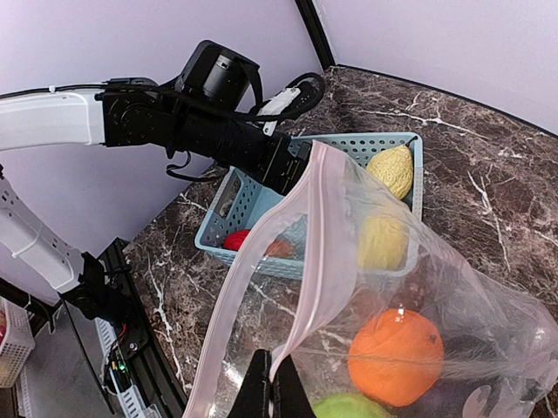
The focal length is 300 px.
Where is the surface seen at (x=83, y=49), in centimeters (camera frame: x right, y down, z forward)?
(-35.1, -30.1, 42.8)

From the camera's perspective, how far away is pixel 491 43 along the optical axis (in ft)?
1.19

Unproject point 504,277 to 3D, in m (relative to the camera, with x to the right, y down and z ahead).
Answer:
(0.288, 0.084, 0.284)

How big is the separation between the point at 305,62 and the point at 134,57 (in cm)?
44.1

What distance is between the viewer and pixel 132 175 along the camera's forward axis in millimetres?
618

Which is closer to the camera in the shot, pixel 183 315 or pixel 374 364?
pixel 374 364

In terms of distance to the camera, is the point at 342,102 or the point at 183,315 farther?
the point at 342,102

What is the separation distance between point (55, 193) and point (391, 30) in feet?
2.61

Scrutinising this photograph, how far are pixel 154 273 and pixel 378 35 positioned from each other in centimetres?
68.9

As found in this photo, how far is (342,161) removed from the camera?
0.415 ft

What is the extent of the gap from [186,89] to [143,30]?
34.7 cm

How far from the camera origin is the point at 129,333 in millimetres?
458

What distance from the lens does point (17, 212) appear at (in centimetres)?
29.3

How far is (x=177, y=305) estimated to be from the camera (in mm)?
468

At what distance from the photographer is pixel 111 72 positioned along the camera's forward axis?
0.48 metres

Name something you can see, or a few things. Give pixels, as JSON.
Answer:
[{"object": "bag", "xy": [314, 253]}]

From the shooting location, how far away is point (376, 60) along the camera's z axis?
62.6cm

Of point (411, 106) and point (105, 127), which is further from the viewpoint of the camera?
point (411, 106)
